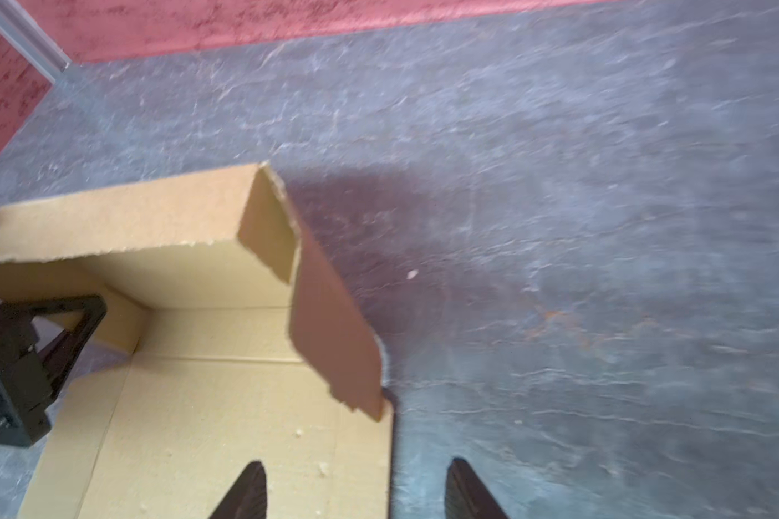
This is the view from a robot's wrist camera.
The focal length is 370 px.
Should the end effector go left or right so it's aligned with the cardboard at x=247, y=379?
left
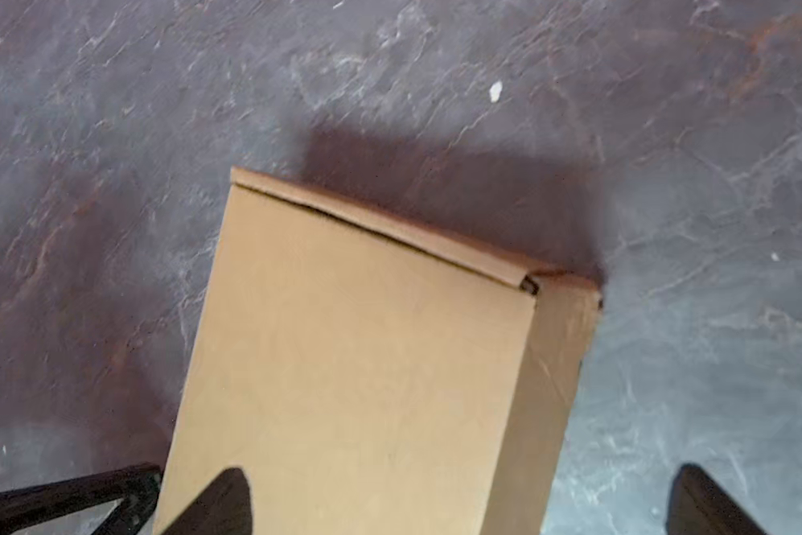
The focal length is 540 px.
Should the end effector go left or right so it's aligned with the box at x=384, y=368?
left
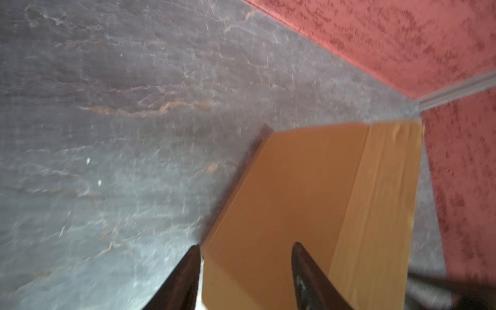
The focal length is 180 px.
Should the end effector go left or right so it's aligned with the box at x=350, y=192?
right
